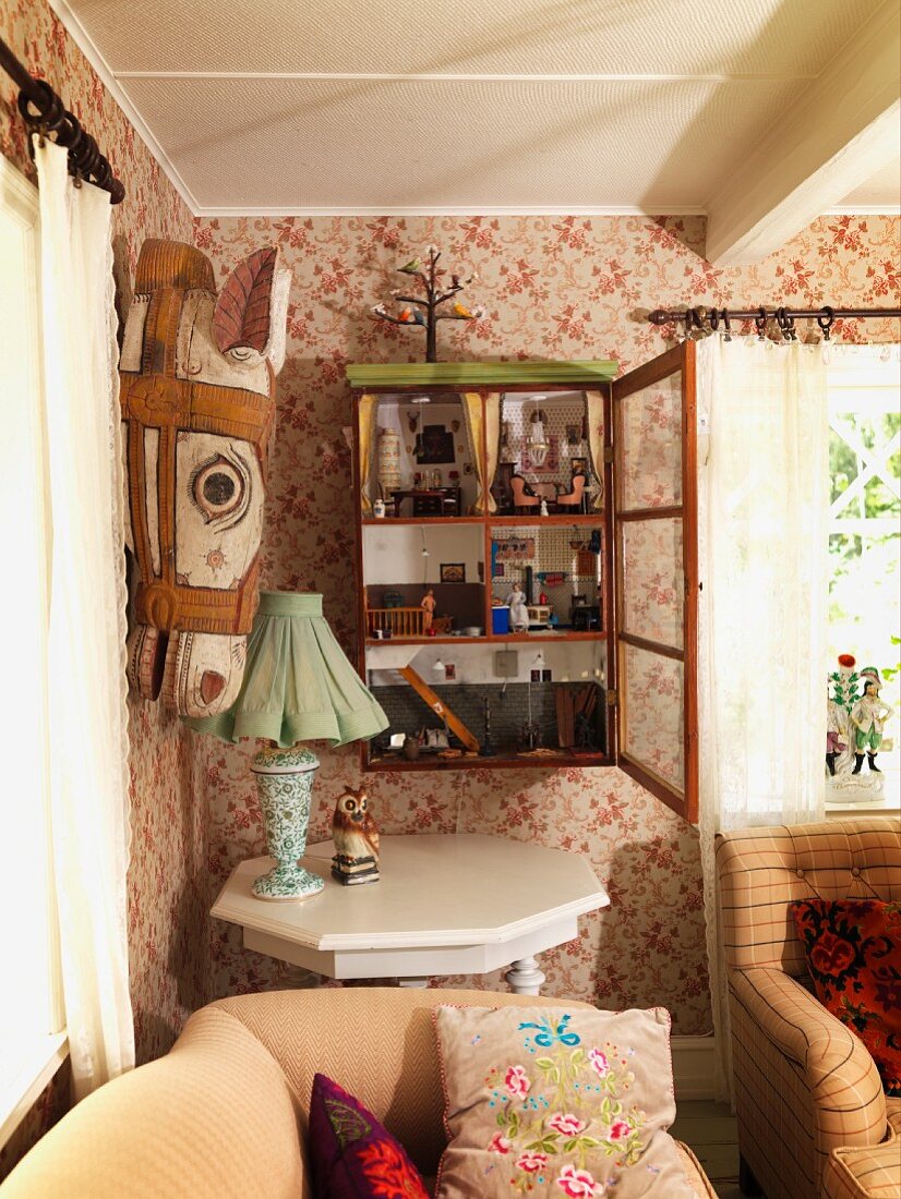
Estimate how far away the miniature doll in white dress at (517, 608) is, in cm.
288.5
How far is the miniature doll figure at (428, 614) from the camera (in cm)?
287.7
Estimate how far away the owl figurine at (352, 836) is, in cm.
256.4
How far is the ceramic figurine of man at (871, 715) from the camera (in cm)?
315.4
